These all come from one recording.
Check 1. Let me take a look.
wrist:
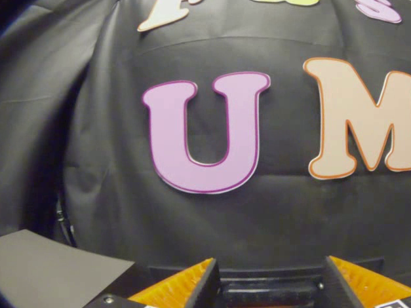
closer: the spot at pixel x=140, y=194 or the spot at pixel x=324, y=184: The spot at pixel x=324, y=184.
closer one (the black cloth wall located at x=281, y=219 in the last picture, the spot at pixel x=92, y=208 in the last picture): The black cloth wall located at x=281, y=219 in the last picture.
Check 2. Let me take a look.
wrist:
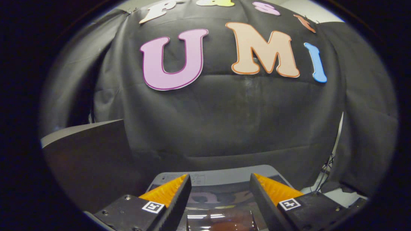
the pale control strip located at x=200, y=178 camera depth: 30.5 cm.
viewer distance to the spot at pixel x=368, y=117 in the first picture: 35.8 cm.
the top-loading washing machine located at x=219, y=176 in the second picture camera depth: 30.6 cm.
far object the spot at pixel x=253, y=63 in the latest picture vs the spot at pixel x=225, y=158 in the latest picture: The spot at pixel x=225, y=158 in the latest picture.
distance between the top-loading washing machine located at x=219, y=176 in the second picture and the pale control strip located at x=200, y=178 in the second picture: 5.4 cm.
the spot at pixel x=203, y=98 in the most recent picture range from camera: 43.5 cm.
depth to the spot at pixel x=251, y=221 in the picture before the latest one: 44.2 cm.
